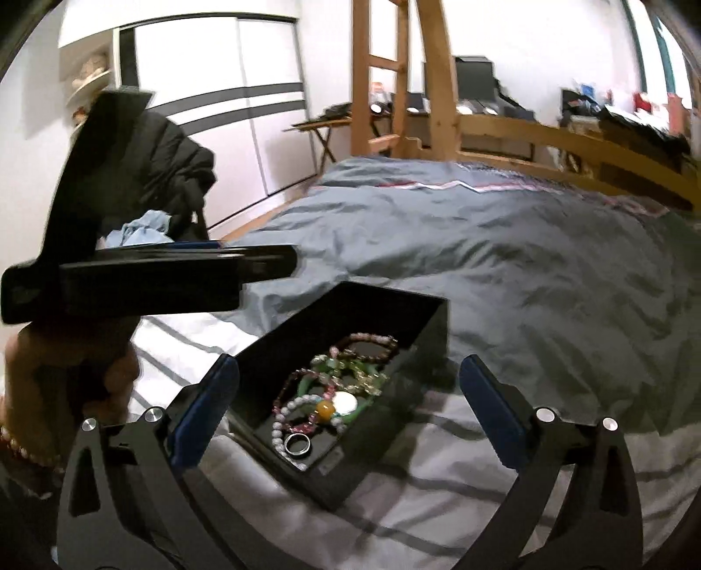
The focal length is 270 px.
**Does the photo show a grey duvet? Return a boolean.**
True

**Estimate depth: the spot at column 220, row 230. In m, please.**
1.947 m.

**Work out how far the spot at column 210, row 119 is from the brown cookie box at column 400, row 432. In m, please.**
I can't tell, because I don't see any brown cookie box.

